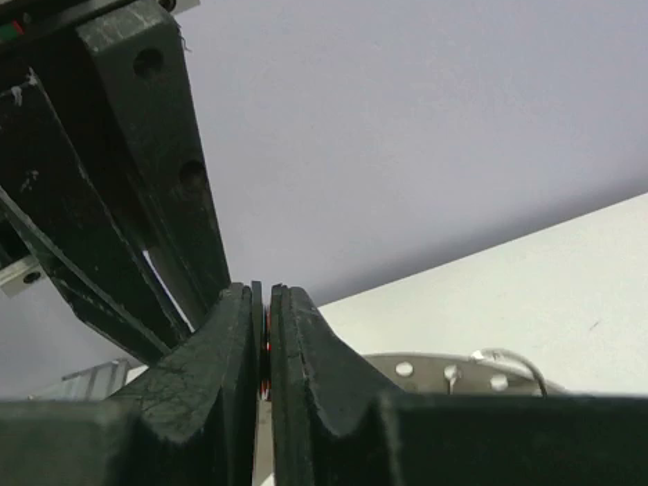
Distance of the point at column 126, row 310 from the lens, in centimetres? It's about 15.3 centimetres away.
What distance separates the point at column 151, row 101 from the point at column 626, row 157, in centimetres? Somewhere around 76.2 centimetres.
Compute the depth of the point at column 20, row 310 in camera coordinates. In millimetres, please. Roughly 728 millimetres from the viewpoint.
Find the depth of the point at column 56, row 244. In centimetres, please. Around 14.2 centimetres.
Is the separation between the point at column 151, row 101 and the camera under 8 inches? yes
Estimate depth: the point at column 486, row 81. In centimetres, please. Looks like 69.9 centimetres.
